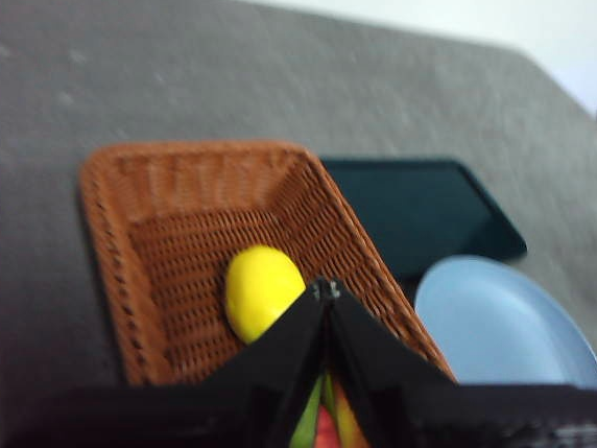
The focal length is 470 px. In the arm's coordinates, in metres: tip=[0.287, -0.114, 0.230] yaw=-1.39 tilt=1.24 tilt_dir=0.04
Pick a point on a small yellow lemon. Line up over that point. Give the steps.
Small yellow lemon: pixel (260, 290)
Spot straight below the gripper: below the picture
Error right in the picture ≈ 0.011 m
Error up in the picture ≈ 0.113 m
Picture right, in the arm's axes = (cos(yaw), sin(yaw)) = (cos(-1.39), sin(-1.39)) = (0.180, -0.984)
Picture up, in the arm's axes = (-sin(yaw), cos(yaw)) = (0.984, 0.180)
Move = error right × picture right + error up × picture up = 0.011 × (0.180, -0.984) + 0.113 × (0.984, 0.180) = (0.113, 0.010) m
Target = tip + move = (0.287, -0.114) + (0.113, 0.010) = (0.400, -0.104) m
Length of the move = √(0.113² + 0.010²) = 0.113 m
Lined up to begin with (within 0.02 m)? 0.113 ≥ 0.02, so no
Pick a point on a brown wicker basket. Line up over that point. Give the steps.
Brown wicker basket: pixel (172, 207)
Spot straight below the gripper: below the picture
Error right in the picture ≈ -0.062 m
Error up in the picture ≈ 0.206 m
Picture right, in the arm's axes = (cos(yaw), sin(yaw)) = (cos(-1.39), sin(-1.39)) = (0.180, -0.984)
Picture up, in the arm's axes = (-sin(yaw), cos(yaw)) = (0.984, 0.180)
Move = error right × picture right + error up × picture up = -0.062 × (0.180, -0.984) + 0.206 × (0.984, 0.180) = (0.192, 0.098) m
Target = tip + move = (0.287, -0.114) + (0.192, 0.098) = (0.479, -0.016) m
Length of the move = √(0.192² + 0.098²) = 0.216 m
Lined up to begin with (within 0.02 m)? 0.216 ≥ 0.02, so no
